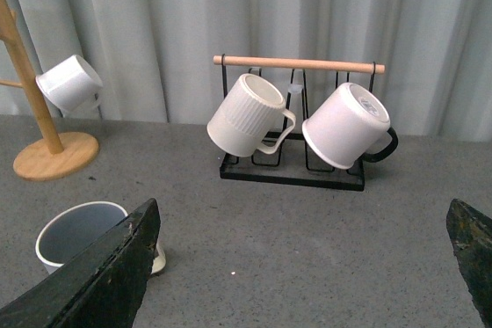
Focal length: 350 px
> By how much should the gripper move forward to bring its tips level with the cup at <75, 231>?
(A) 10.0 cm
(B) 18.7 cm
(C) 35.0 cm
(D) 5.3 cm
B
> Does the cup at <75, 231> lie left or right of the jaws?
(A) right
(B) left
B
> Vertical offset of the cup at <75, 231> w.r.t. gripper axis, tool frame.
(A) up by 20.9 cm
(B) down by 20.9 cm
B
